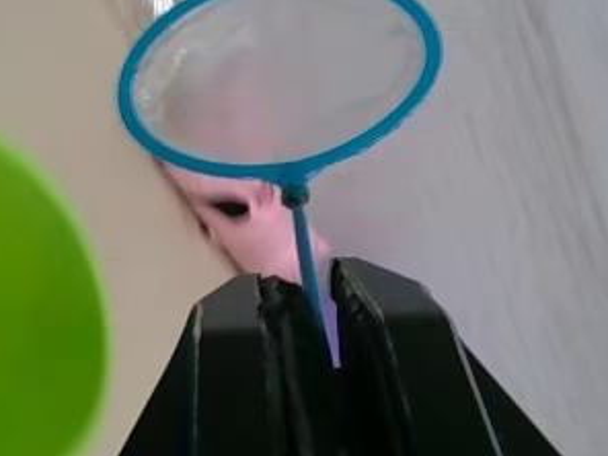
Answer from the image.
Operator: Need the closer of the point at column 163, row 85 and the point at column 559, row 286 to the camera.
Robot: Closer: the point at column 163, row 85
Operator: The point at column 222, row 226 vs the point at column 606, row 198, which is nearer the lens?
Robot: The nearer one is the point at column 222, row 226.
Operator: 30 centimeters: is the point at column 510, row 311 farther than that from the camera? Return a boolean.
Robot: true
